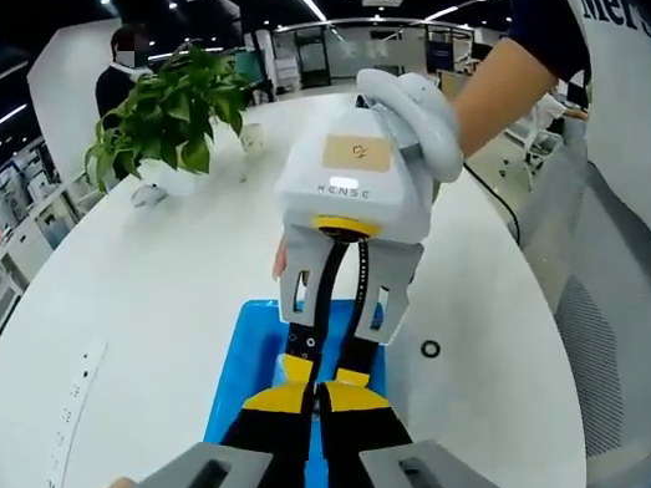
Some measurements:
Q1. how far is the black washer at (431,349) from the container at (247,362) in real life
A1. 171 mm

Q2. How far away from the viewer does the potted plant at (167,120) sit?
A2. 380 mm

Q3. The container at (247,362) is how far from the camera?
A3. 205 mm

Q4. Distance of the black washer at (431,349) from the lens?
A4. 223 mm

Q5. Pixel (285,314) and pixel (509,181): which of them is farther from the lens?
A5. pixel (509,181)

Q6. How far back from the lens is pixel (320,264)?
A6. 160 mm

Q7. How much greater is the camera distance to pixel (207,115) than to pixel (484,456)?
A7. 315 mm

